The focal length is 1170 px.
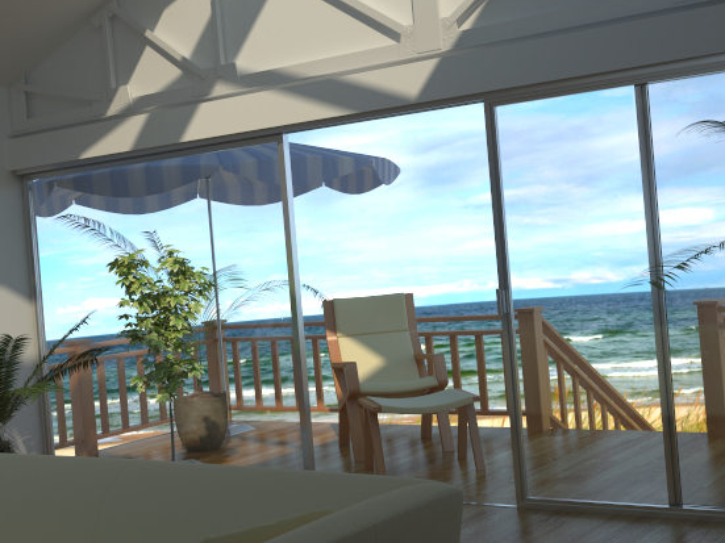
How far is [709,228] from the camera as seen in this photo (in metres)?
5.08

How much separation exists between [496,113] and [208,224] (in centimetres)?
197

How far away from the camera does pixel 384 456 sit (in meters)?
7.30

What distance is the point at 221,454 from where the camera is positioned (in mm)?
6798

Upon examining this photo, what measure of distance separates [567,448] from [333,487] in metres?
2.41

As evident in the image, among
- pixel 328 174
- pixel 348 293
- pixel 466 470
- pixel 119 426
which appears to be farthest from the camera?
pixel 348 293

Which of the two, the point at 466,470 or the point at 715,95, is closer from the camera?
the point at 715,95

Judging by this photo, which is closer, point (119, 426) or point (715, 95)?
point (715, 95)

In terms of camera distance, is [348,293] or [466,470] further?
[348,293]

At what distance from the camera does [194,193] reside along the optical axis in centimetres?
680

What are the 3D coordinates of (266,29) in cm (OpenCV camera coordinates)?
(-53, -134, 640)

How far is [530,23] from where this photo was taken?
5.46 m

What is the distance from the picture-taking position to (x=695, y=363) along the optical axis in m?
5.15

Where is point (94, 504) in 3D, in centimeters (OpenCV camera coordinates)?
(-87, 76, 378)

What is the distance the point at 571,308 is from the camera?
5.46m

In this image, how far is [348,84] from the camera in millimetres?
5993

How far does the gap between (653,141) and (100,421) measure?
13.0ft

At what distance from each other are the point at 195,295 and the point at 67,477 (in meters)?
2.96

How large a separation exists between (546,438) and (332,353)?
8.30ft

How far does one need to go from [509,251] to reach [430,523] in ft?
8.79

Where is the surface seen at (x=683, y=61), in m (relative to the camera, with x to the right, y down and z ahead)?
(1.38, -0.91, 5.06)

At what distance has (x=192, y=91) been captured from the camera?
262 inches

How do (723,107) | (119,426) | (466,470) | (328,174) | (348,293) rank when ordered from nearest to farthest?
(723,107)
(466,470)
(119,426)
(328,174)
(348,293)
